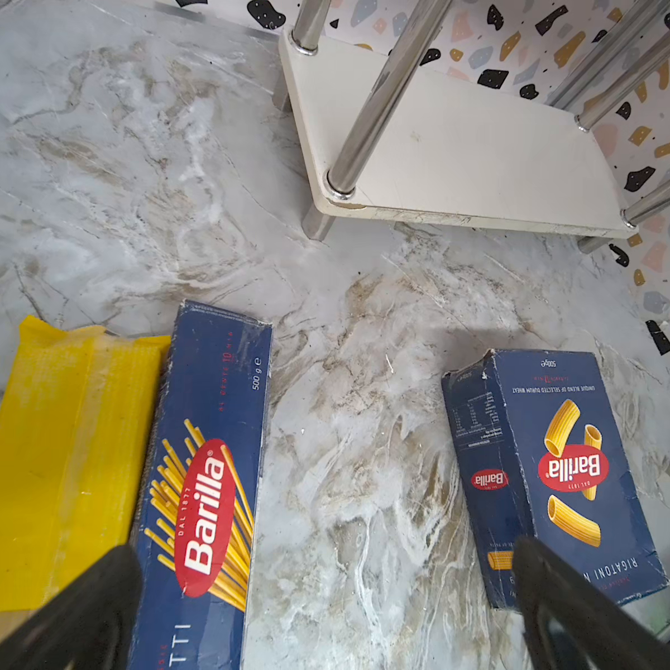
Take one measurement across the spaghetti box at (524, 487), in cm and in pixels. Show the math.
Actual span ≈ 15.4 cm
Edges: (467, 506), (625, 454)
Span in the image = sqrt((625 - 467)^2 + (506 - 454)^2) = 166 px
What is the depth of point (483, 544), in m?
0.325
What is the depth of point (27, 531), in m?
0.204
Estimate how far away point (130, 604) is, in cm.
8.8
